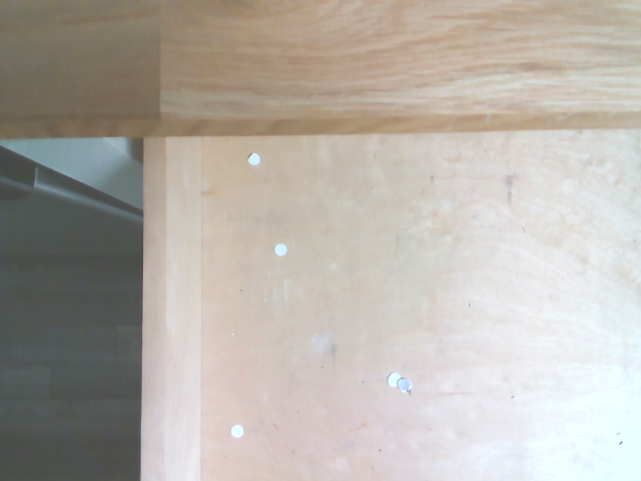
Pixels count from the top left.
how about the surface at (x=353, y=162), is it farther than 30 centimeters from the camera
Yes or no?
no
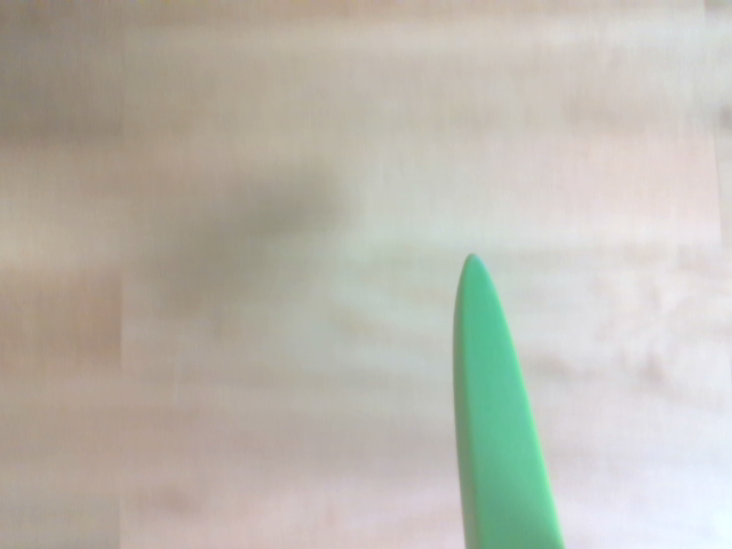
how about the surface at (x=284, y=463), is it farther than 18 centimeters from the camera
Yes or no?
yes
